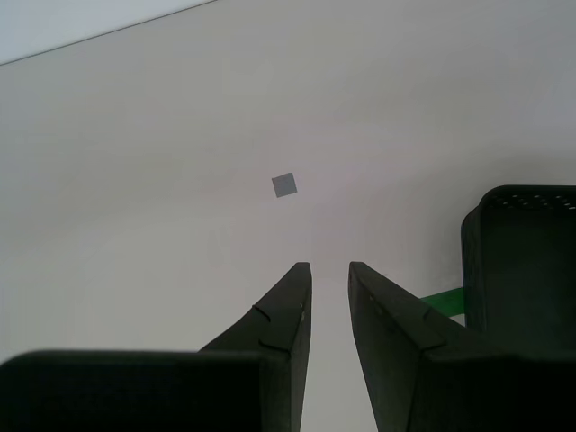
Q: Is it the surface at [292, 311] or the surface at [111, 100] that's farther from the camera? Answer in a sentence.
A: Of the two, the surface at [292, 311] and the surface at [111, 100], the farther is the surface at [111, 100].
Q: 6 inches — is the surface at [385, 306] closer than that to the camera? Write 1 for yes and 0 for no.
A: 1
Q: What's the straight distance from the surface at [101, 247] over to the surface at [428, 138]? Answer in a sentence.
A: The distance of the surface at [101, 247] from the surface at [428, 138] is about 14.5 inches.
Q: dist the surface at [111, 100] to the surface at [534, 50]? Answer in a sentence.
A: A straight line from the surface at [111, 100] to the surface at [534, 50] would be 18.8 inches long.
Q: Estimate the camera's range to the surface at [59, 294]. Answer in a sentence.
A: From where the picture was taken, the surface at [59, 294] is about 14.7 inches away.
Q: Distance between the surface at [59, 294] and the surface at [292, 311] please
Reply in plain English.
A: Straight-line distance, the surface at [59, 294] to the surface at [292, 311]: 15.7 inches.
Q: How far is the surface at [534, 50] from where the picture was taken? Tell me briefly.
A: The surface at [534, 50] is at a depth of 14.6 inches.
